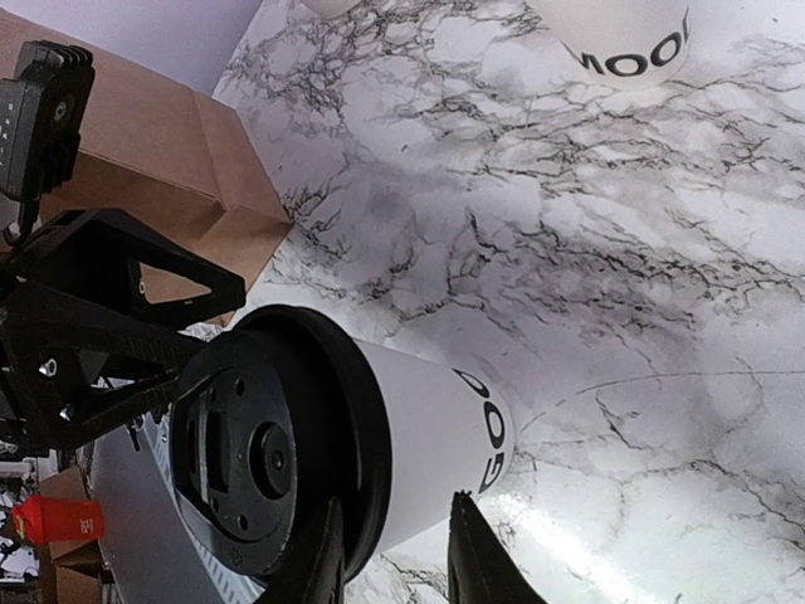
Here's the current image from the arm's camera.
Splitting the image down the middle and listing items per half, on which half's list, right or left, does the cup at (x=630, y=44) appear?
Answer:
right
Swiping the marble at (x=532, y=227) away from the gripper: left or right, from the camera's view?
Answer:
right
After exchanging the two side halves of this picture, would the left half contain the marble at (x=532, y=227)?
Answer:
yes
